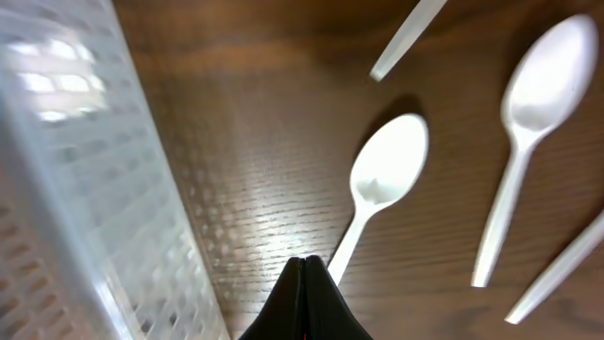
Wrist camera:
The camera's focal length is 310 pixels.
Q1. depth from camera for the white spoon @ column 383, row 179
(in centimetres) Round it.
A1. 19 cm

Q2. depth from camera for the white basket @ column 85, row 189
(in centimetres) Round it.
A2. 12 cm

Q3. depth from camera for pixel column 279, row 290
(in centimetres) Round it.
A3. 7 cm

Q4. depth from camera for pixel column 392, row 314
(in centimetres) Round it.
A4. 22 cm

Q5. depth from camera for pixel column 176, row 52
(in centimetres) Round it.
A5. 18 cm

Q6. depth from camera for pixel column 321, row 179
(in centimetres) Round it.
A6. 20 cm

